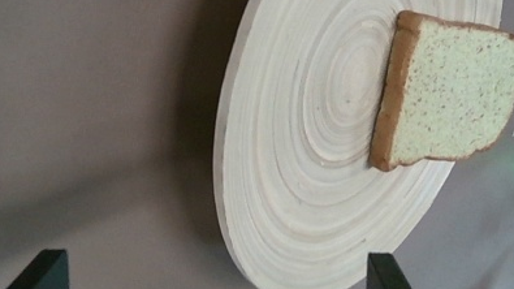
> In tool terms, how much left/right and up/down until the tool tip points at the bread @ 453,73?
A: left by 16.0 centimetres / up by 4.3 centimetres
B: right by 16.0 centimetres / up by 4.3 centimetres
C: left by 16.0 centimetres / down by 4.3 centimetres
D: right by 16.0 centimetres / down by 4.3 centimetres
B
> How far away along the pointing direction is the bread @ 453,73 from the gripper fingertips?
A: 31.0 centimetres
B: 21.3 centimetres
C: 14.7 centimetres
D: 10.1 centimetres
B
